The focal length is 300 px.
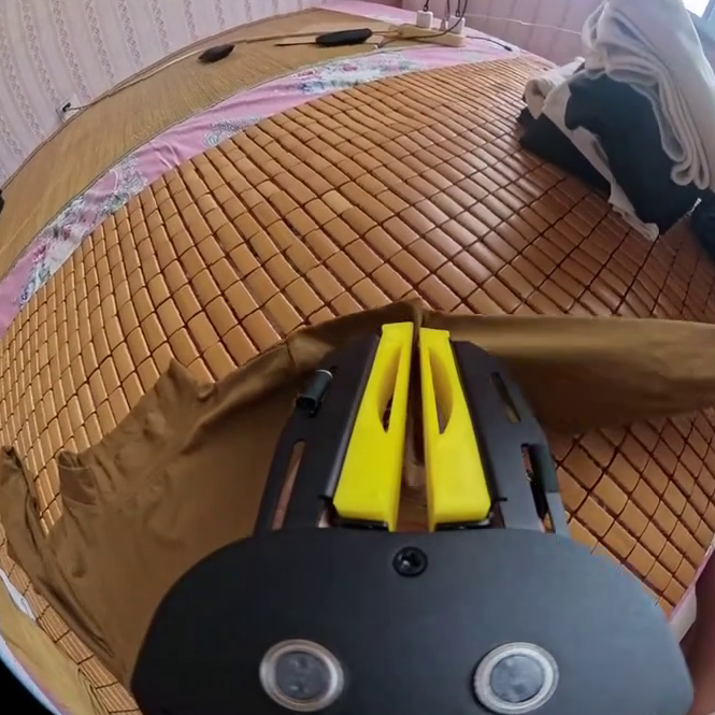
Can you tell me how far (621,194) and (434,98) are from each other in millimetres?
337

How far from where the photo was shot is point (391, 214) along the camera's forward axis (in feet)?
0.939

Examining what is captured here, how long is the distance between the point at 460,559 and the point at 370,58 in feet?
2.588

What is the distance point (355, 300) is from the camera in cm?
26.1

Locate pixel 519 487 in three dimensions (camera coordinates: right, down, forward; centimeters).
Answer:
(3.6, 3.2, 6.0)

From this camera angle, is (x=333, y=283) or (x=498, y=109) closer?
(x=333, y=283)

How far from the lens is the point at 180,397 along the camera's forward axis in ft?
0.786

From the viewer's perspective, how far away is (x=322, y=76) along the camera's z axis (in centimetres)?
42.5

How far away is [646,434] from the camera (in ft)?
0.610

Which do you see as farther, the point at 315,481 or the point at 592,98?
the point at 592,98

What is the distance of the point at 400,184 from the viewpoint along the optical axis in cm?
30.1

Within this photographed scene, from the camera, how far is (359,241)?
27.8cm

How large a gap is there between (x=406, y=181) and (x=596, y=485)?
0.362 metres

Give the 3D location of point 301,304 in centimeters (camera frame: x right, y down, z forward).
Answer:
(-4.9, -4.5, 26.2)

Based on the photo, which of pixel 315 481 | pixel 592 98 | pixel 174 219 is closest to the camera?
pixel 315 481

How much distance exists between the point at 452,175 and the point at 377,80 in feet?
1.042

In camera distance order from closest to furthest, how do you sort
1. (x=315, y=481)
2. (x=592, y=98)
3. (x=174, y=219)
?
(x=315, y=481)
(x=592, y=98)
(x=174, y=219)

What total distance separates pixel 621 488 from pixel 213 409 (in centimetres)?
34.3

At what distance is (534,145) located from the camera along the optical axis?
302 mm

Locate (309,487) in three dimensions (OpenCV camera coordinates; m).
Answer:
(-0.012, 0.031, 0.069)

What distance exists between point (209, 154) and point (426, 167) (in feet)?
1.035

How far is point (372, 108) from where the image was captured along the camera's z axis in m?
0.372

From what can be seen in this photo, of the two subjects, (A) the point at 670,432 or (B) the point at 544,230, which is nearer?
(A) the point at 670,432
